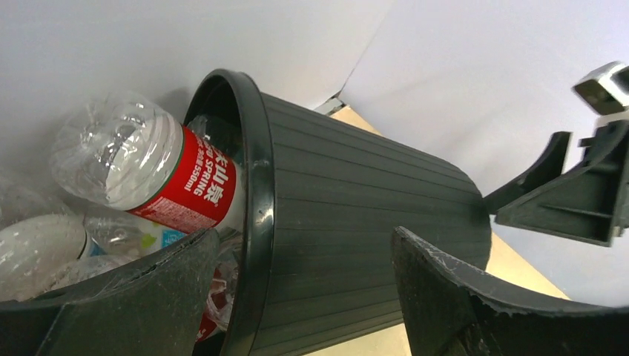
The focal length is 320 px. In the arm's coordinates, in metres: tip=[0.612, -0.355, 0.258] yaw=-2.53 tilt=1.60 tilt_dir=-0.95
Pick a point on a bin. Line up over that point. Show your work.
Bin: at (341, 185)
Spot straight below the gripper: (287, 255)
Offset right in the image ≈ 0.028 m
Offset up in the image ≈ 0.050 m
Image right, in the arm's axes = (cos(yaw), sin(yaw)) = (cos(-2.53), sin(-2.53)) = (-0.819, -0.574)
Image up, in the arm's axes = (-sin(yaw), cos(yaw)) = (0.574, -0.819)
Move = offset right · image right + offset up · image up = 0.028 · (-0.819, -0.574) + 0.050 · (0.574, -0.819) = (0.006, -0.057) m
Goal = tip + move = (0.612, -0.355) + (0.006, -0.057) = (0.618, -0.412) m
Length of the move = √(0.006² + (-0.057)²) = 0.057 m
Lined up before moving (within 0.02 m)? 0.057 ≥ 0.02, so no
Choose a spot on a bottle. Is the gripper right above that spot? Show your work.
Bottle: at (132, 162)
Spot straight below the gripper: (287, 255)
Offset right in the image ≈ -0.088 m
Offset up in the image ≈ 0.040 m
Image right, in the arm's axes = (cos(yaw), sin(yaw)) = (cos(-2.53), sin(-2.53)) = (-0.819, -0.574)
Image up, in the arm's axes = (-sin(yaw), cos(yaw)) = (0.574, -0.819)
Move = offset right · image right + offset up · image up = -0.088 · (-0.819, -0.574) + 0.040 · (0.574, -0.819) = (0.095, 0.018) m
Goal = tip + move = (0.612, -0.355) + (0.095, 0.018) = (0.707, -0.337) m
Length of the move = √(0.095² + 0.018²) = 0.097 m
Lined up (within 0.02 m)? 0.097 ≥ 0.02, so no
